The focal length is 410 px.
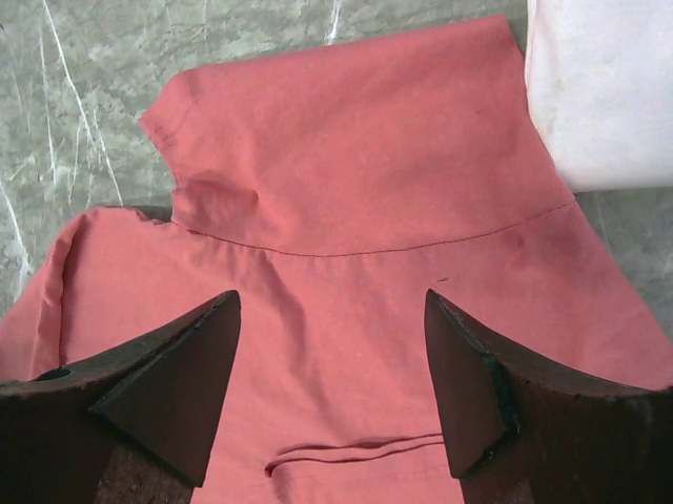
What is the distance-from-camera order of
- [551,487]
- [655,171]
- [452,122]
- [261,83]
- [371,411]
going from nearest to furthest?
[551,487] → [655,171] → [452,122] → [261,83] → [371,411]

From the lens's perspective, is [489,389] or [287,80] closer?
[489,389]

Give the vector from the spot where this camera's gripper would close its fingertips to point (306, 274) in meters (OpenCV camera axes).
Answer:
(-0.017, -0.004, 0.096)

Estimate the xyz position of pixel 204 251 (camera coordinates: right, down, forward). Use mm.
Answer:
(-87, 1, 255)

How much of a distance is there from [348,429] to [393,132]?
181mm

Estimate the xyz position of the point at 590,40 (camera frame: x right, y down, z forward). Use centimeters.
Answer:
(9.2, -7.8, 15.2)

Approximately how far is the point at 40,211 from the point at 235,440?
8.66 inches

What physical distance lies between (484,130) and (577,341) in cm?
11.5

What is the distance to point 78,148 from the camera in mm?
278

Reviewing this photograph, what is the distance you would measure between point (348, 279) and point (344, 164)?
0.065 meters

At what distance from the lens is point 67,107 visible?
0.273m

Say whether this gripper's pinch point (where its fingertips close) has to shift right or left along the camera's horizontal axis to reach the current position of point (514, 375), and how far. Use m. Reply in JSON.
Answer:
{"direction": "right", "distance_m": 0.036}

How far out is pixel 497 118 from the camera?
19.5 cm

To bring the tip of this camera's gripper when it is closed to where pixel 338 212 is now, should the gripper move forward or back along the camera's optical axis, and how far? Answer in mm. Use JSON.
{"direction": "forward", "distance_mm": 81}

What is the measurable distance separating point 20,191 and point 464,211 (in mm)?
317

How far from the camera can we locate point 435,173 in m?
0.209

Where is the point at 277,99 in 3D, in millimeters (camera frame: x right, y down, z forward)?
(-37, -82, 225)

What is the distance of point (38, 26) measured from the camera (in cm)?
26.6

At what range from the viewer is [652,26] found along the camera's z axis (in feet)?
0.488

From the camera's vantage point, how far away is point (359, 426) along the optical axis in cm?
25.6

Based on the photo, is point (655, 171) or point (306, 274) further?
point (306, 274)

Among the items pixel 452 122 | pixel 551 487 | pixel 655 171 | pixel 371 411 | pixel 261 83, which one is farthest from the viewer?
pixel 371 411

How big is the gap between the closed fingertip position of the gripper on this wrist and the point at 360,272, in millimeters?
86

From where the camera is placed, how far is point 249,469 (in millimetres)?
289

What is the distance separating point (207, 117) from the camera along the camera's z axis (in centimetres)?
23.9

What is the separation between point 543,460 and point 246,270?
0.217 meters

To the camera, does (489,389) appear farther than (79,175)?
No
